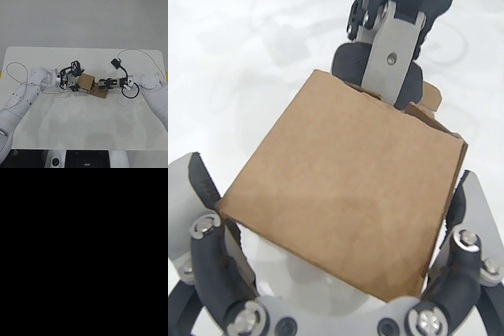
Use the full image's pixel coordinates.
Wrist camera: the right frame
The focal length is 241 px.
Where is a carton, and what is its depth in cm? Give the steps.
Pixel: (345, 192)
Edges: (276, 123), (444, 214)
Span in pixels = sqrt((444 - 276)^2 + (214 - 123)^2) = 191 px
Actual span: about 8.2 cm
Depth = focal length * actual span / span in pixels = 241 * 8.2 / 191 = 10.3 cm
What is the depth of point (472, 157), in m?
0.206
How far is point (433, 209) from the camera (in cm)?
10.0
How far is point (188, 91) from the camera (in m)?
0.200
